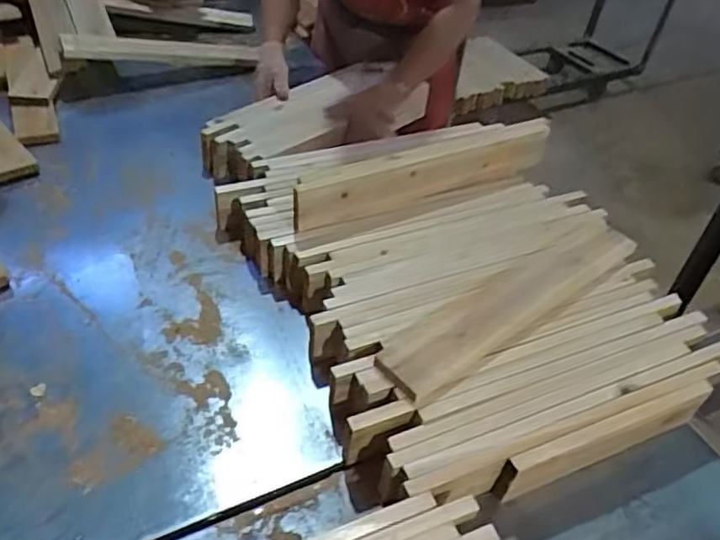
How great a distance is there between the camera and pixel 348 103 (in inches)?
48.62

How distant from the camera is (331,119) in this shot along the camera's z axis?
50.18 inches

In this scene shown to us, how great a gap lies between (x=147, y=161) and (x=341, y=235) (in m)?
0.520

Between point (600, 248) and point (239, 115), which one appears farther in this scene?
point (239, 115)

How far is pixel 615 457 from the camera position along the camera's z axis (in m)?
0.828

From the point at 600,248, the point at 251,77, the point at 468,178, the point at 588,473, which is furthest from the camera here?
the point at 251,77

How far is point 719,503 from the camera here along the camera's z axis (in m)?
0.798

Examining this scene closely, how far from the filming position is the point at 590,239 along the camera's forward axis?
1.000m

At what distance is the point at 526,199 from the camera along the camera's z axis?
110.9cm

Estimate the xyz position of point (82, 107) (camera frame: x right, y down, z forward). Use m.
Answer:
(-0.579, -0.340, 1.311)

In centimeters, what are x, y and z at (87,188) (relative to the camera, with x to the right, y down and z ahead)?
(-48.8, -14.6, 112.6)

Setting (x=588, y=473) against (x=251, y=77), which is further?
(x=251, y=77)

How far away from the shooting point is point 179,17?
5.758 feet

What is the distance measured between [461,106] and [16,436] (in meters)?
2.313

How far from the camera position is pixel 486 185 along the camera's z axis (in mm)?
1118

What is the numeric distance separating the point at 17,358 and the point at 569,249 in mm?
817

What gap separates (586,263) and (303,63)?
95.6cm

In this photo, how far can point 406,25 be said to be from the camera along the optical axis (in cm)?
145.4

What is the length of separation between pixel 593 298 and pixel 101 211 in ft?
2.741

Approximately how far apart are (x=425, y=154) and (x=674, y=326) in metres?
0.466

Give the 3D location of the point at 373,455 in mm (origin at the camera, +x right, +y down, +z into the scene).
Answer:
(16, 227, 770)

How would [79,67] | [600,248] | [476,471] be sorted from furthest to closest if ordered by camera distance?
[79,67] > [600,248] > [476,471]
